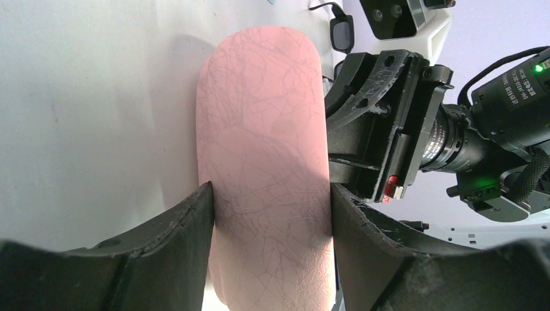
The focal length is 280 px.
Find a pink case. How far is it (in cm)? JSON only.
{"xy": [262, 157], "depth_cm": 13.0}
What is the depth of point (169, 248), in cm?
8.2
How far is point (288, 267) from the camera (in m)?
0.13
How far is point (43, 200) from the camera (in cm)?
9.7
